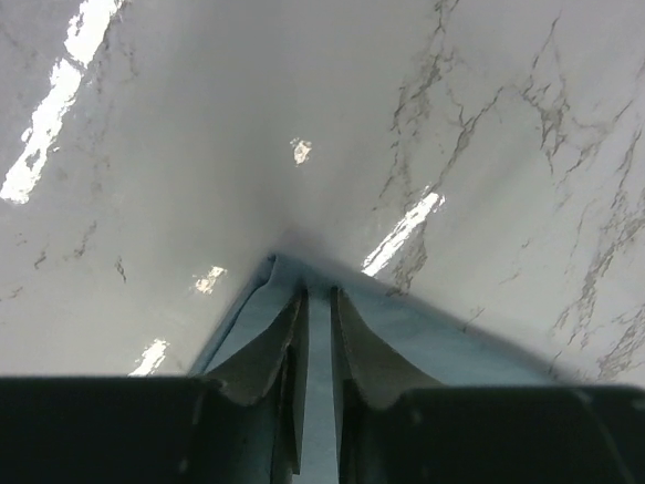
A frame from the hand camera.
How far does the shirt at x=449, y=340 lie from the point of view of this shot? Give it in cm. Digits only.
18.8
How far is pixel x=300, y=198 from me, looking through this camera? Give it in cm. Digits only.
13.3
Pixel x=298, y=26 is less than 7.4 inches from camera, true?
Yes.
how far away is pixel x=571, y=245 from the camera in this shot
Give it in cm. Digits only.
17.6
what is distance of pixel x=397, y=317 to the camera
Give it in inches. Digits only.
6.8
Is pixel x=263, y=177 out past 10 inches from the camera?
No.
